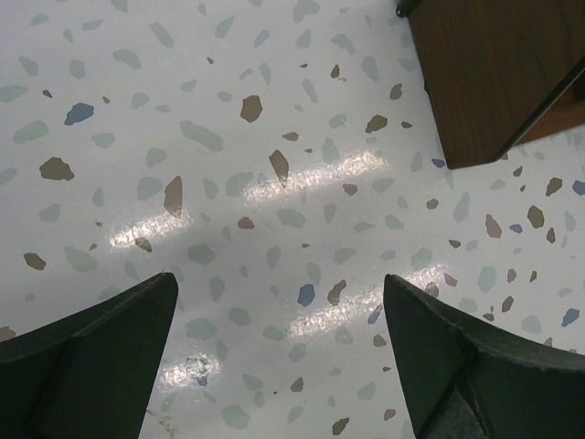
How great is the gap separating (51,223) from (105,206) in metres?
0.034

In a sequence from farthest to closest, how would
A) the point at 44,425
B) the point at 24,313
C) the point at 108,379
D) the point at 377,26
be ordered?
the point at 377,26 → the point at 24,313 → the point at 108,379 → the point at 44,425

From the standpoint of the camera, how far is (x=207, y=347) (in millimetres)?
239

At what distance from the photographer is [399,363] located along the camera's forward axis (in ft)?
0.408

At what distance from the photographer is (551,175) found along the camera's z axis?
0.946 feet

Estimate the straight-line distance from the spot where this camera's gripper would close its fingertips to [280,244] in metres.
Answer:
0.101

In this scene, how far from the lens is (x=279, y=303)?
0.248m

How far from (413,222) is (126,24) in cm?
24.0

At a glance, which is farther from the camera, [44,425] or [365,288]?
[365,288]

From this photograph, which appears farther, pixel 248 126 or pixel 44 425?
pixel 248 126

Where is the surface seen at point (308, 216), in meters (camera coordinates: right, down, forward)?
(0.007, -0.004, 0.252)

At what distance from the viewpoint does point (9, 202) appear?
8.59 inches

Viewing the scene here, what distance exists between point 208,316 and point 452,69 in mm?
232

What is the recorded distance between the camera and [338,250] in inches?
10.07

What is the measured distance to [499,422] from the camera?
65mm

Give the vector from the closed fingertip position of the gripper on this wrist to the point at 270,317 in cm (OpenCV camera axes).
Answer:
(-1.1, 4.2, 9.8)

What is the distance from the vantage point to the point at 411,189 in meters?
0.266

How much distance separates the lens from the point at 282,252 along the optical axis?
0.249m

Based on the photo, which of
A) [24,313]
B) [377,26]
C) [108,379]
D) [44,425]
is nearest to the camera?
[44,425]

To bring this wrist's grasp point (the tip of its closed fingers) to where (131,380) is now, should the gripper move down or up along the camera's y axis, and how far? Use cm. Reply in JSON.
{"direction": "down", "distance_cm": 2.3}

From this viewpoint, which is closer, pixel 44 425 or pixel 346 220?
pixel 44 425

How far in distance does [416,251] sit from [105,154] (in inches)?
8.89

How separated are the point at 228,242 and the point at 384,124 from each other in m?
0.142

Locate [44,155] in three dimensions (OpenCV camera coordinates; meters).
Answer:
(-0.160, -0.042, 0.222)

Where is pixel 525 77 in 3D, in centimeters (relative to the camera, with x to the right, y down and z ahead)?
(12.0, -7.7, 18.6)

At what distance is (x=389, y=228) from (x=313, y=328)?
9.1cm

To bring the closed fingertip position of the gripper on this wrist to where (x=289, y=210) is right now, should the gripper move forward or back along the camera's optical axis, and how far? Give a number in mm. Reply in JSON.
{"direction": "forward", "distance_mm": 101}
